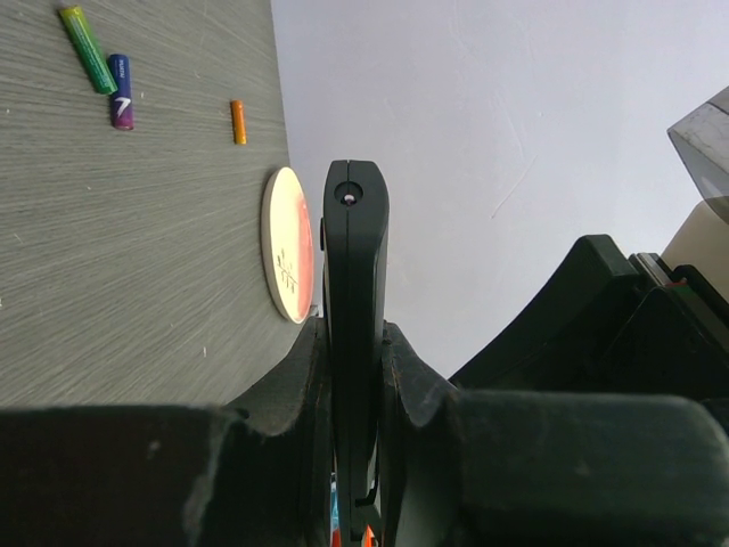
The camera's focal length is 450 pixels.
> Camera-to-pixel (80,266) range?
23.0 cm
> Next: pixel (119,221) or pixel (30,368), which is closer to the camera?
pixel (30,368)
> Camera-to-pixel (210,378) range?
36.6 cm
> Give me the depth of pixel (366,462).
12.3 cm
> whats closer to the camera pixel (637,130) or pixel (81,79)
pixel (81,79)
> Compute the norm of the vector from pixel (80,266) to pixel (210,378).
16.4 cm
